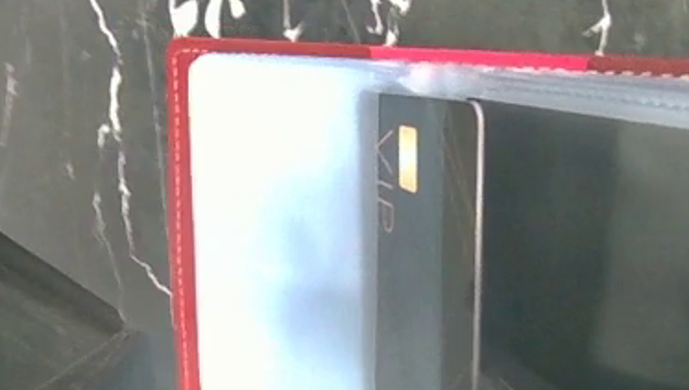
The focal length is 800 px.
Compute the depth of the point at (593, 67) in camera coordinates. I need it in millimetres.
139 millimetres, roughly.
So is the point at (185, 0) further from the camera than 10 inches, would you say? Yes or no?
No.
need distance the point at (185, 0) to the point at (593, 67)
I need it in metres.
I get 0.101 metres.
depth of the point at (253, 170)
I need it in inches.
Roughly 6.9 inches.
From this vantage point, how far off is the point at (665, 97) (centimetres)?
Somewhere near 10.9 centimetres.
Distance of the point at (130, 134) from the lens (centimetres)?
Looks like 21.5 centimetres.
